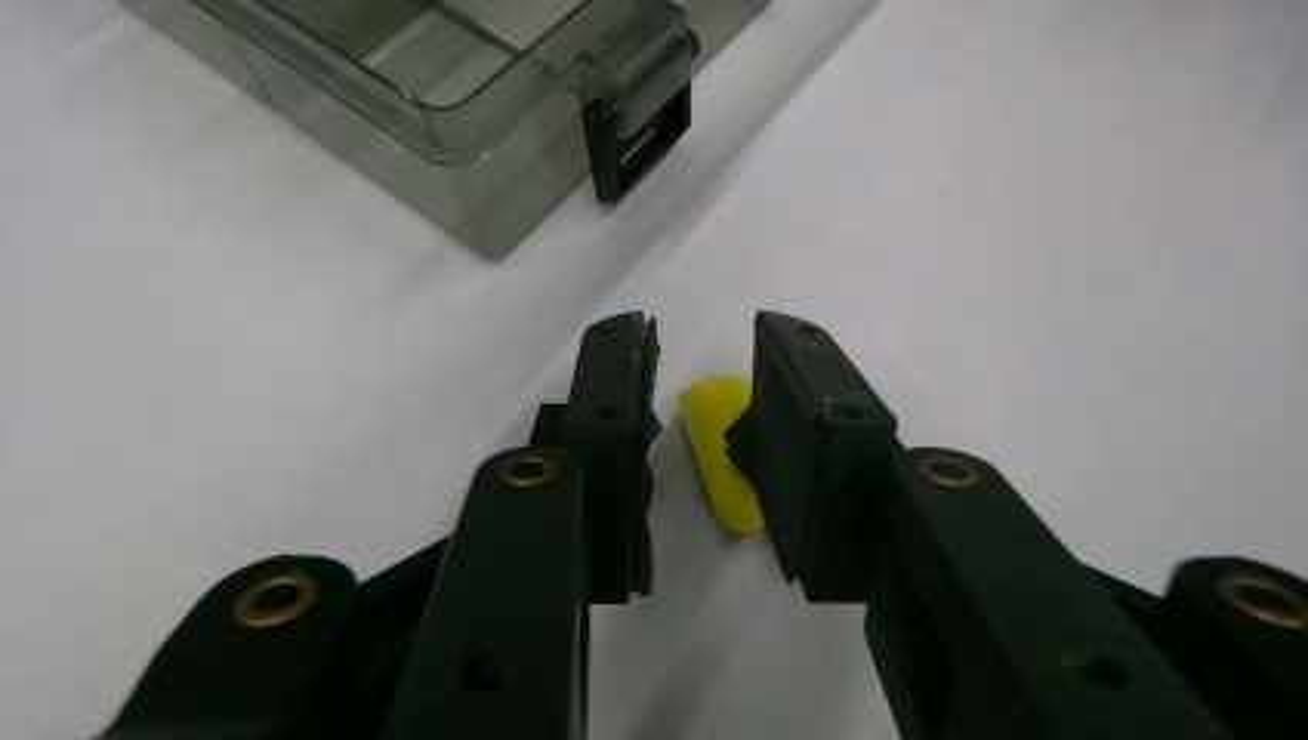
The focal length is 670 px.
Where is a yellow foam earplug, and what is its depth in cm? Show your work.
Pixel: (720, 448)
Edges: (713, 378), (727, 529)
Apparent span = √((727 − 713)² + (529 − 378)²) = 152 px
Physical span ≈ 2.5 cm
Depth = focal length × physical span ÷ apparent span = 670 × 2.5 ÷ 152 = 11.0 cm
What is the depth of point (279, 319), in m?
0.127
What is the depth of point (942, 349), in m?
0.127
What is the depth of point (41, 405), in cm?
11.9
